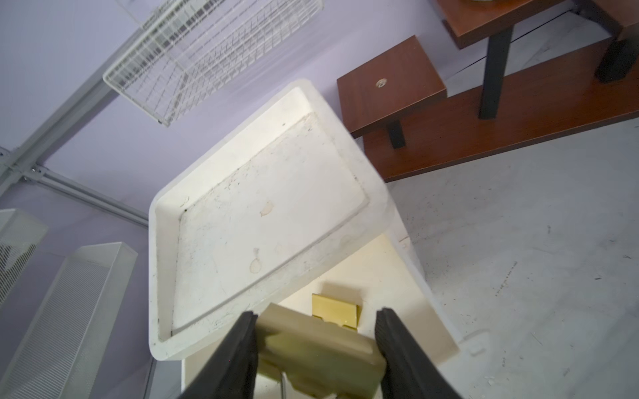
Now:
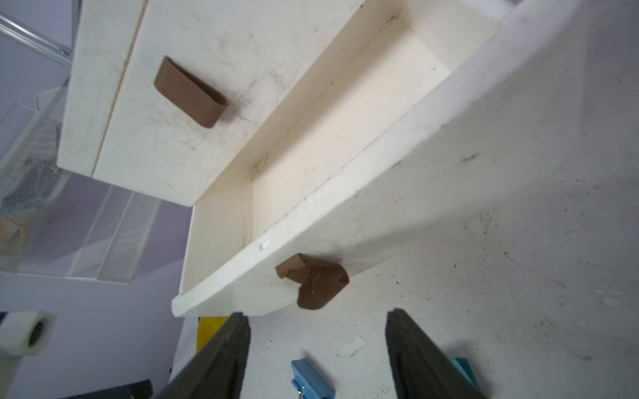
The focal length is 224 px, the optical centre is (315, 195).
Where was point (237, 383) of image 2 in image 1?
on the gripper
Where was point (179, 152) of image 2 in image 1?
hidden
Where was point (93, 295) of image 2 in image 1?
out of view
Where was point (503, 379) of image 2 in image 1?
out of view
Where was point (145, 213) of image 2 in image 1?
[99, 340]
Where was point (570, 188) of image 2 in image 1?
[466, 320]
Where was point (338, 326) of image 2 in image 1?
out of view
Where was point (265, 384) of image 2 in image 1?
out of view
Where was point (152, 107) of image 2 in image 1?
hidden
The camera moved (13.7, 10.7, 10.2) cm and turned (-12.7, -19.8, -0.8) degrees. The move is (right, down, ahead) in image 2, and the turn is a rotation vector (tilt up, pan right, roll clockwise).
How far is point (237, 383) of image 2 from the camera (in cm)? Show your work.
In image 1: it moves with the camera, so can't triangulate
Estimated depth ≈ 8.0 cm
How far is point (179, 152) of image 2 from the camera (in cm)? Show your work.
In image 1: hidden, so can't triangulate
Estimated depth ≈ 17.5 cm
